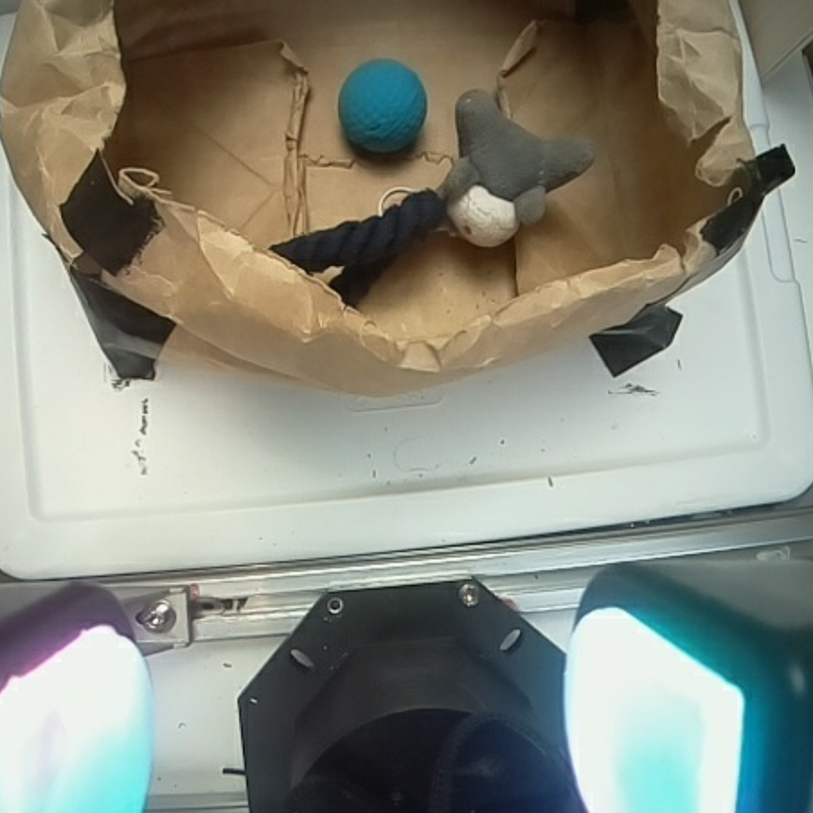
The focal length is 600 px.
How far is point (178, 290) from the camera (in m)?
0.172
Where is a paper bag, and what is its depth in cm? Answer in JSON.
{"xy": [169, 128], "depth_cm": 28.7}
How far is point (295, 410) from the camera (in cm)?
28.1
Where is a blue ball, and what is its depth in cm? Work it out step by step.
Location: (382, 96)
Endpoints: (383, 60), (383, 151)
Apparent size = 151 - 60 = 91 px
Physical size ≈ 4.1 cm
Depth = focal length · physical size / apparent size = 600 · 4.1 / 91 = 27.0 cm
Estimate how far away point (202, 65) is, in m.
0.285
